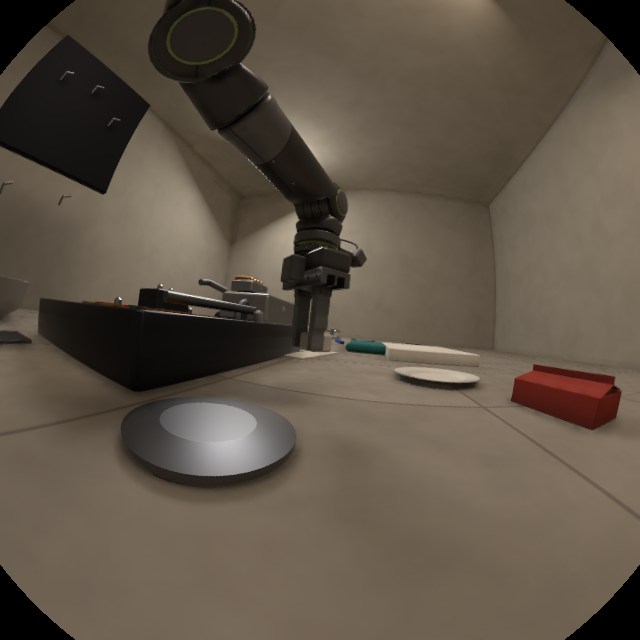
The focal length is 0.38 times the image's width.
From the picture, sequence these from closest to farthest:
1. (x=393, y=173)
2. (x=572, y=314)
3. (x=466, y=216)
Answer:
(x=572, y=314)
(x=393, y=173)
(x=466, y=216)

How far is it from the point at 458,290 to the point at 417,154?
225.0 cm

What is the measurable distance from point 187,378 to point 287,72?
9.612 feet

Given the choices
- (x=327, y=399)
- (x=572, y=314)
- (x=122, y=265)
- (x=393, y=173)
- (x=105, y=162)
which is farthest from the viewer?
(x=393, y=173)

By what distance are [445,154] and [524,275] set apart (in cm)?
203.5

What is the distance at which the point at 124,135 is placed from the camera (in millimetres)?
857

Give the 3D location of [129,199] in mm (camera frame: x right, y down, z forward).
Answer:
(-2286, -1446, 2024)

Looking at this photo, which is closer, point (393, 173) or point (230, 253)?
point (393, 173)

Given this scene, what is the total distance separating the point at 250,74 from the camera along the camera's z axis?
13.3 centimetres

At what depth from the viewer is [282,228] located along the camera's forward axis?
13.896ft

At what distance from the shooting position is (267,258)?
13.973 feet

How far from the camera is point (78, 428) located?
0.131 meters

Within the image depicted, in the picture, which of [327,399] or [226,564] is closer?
[226,564]

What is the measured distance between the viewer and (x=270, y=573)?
0.068 m

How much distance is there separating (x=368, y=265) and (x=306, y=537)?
4009mm

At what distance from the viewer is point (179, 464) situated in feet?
0.427

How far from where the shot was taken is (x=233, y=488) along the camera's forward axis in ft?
0.444

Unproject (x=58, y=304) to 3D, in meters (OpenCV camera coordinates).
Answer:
(-0.647, -0.038, 0.347)

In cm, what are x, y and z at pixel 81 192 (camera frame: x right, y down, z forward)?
(-243.8, -130.3, 135.9)

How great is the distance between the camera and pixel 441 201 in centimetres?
366.9

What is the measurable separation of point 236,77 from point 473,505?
1.296 ft

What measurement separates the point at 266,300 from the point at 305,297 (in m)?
1.382

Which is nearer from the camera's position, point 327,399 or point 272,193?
point 327,399
